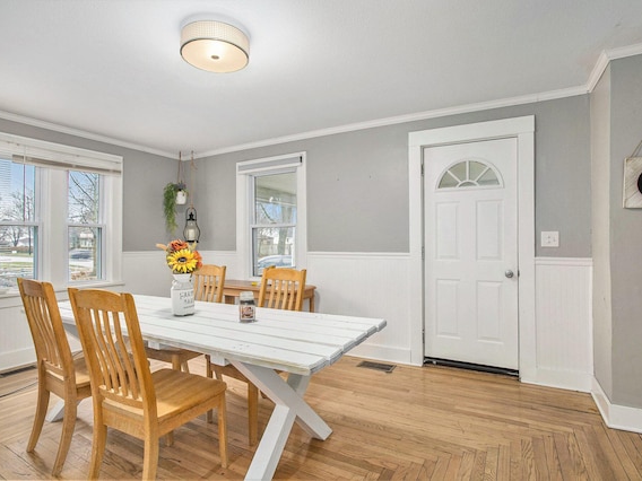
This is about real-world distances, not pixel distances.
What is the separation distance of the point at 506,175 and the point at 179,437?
313 centimetres

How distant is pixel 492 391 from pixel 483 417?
0.48 m

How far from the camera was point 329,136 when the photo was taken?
3831 mm

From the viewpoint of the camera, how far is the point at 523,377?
294 centimetres

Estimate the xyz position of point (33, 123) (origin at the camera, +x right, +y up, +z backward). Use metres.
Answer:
(-2.75, 1.12, -3.45)

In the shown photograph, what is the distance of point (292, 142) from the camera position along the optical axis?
4077mm

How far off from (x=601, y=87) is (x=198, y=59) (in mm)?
2659

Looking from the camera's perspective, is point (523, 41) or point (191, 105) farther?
point (191, 105)

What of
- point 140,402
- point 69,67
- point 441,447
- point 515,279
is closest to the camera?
point 140,402

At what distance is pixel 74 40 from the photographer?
2.11 m

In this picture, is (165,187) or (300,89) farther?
(165,187)

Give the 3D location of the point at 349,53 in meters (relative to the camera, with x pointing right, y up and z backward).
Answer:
(0.18, 1.19, -2.28)

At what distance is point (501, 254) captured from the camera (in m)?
3.07

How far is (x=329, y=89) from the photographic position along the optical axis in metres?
2.83

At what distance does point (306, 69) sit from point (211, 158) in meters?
2.63

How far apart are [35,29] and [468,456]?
132 inches

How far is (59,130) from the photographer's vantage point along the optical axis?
366cm

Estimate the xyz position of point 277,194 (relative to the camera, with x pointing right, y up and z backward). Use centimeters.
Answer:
(-52, 55, -431)

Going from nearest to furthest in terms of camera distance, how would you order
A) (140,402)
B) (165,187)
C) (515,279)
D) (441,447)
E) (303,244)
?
(140,402)
(441,447)
(515,279)
(303,244)
(165,187)

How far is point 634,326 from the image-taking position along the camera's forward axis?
220cm

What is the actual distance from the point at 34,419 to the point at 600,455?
10.7 feet

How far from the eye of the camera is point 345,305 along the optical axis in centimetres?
374

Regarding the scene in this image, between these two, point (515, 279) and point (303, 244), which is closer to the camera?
point (515, 279)
